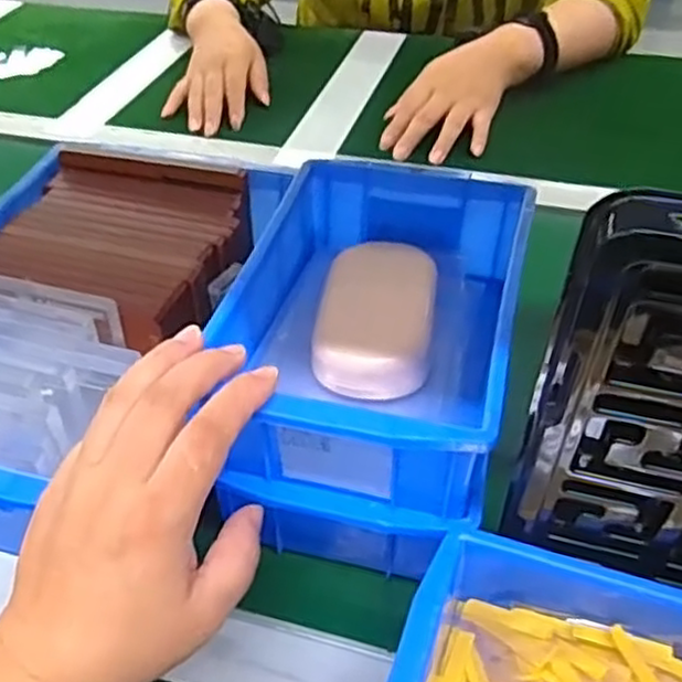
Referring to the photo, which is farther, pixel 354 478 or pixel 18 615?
pixel 354 478

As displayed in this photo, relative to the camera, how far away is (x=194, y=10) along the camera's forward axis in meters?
0.81

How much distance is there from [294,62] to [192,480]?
25.59 inches

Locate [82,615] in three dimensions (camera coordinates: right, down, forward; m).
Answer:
(-0.091, 0.096, 0.257)

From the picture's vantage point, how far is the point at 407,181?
44.3cm

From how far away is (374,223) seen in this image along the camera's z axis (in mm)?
455

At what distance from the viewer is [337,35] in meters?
0.89

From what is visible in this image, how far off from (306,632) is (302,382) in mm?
123

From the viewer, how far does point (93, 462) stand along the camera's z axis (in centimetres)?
27.8

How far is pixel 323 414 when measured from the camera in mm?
300

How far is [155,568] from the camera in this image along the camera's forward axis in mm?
262

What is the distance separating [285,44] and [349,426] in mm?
653

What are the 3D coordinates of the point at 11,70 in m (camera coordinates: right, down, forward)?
(-0.379, -0.307, 0.869)

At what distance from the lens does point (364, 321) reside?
0.38 meters

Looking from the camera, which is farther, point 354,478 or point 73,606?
point 354,478

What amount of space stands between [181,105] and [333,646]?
56.8 cm

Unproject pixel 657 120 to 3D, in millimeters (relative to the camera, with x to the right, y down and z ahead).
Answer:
(310, -215, 789)

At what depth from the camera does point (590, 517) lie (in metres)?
0.30

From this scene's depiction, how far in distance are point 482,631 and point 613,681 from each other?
53 mm

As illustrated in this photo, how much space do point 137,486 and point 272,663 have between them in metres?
0.13
